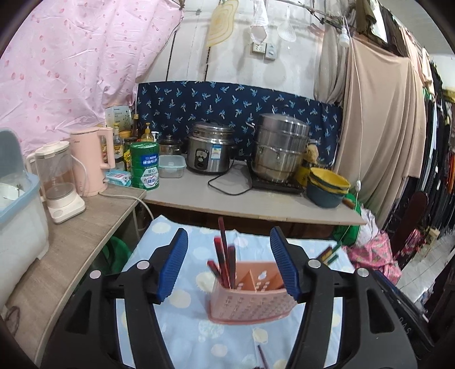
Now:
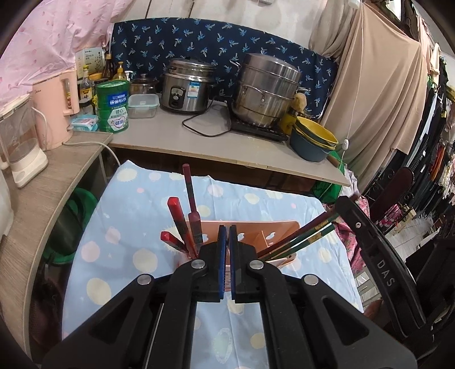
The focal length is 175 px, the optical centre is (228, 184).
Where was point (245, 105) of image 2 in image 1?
[263, 163]
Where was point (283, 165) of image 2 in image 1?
[301, 216]
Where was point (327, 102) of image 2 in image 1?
[337, 148]
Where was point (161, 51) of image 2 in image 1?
[183, 113]
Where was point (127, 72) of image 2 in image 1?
[153, 133]
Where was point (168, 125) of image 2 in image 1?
[195, 185]
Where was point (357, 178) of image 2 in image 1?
[374, 215]
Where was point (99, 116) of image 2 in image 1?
[132, 173]
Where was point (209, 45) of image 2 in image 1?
[226, 107]
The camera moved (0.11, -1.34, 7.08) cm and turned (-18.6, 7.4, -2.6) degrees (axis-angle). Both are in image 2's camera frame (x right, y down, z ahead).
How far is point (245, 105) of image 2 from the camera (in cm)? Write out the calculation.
Match in image 1: (263, 163)
Lens distortion: too large to triangulate
Depth by eye ≈ 70.0 cm
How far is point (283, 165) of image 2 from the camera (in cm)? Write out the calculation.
Match in image 1: (301, 216)
Lens distortion: too large to triangulate
Depth by eye ≈ 64.9 cm
